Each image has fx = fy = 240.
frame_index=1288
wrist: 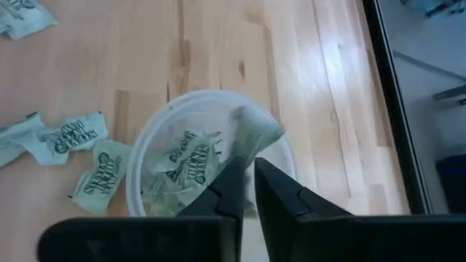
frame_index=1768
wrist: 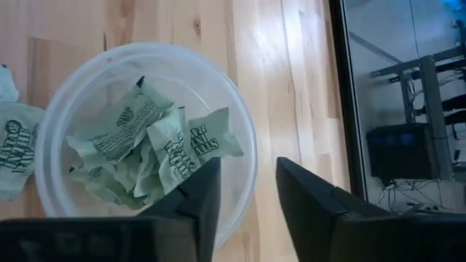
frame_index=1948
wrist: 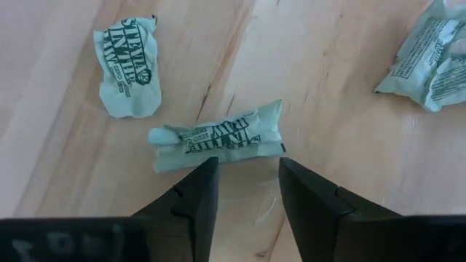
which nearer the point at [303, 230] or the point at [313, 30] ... the point at [303, 230]
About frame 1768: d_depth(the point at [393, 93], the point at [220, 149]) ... 110.7 inches
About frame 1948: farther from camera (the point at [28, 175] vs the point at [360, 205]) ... the point at [28, 175]
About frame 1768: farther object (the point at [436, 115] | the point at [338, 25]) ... the point at [436, 115]
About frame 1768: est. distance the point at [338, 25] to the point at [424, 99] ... 114.7 inches
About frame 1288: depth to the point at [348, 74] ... 14.3 inches
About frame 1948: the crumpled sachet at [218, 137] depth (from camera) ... 4.1 inches
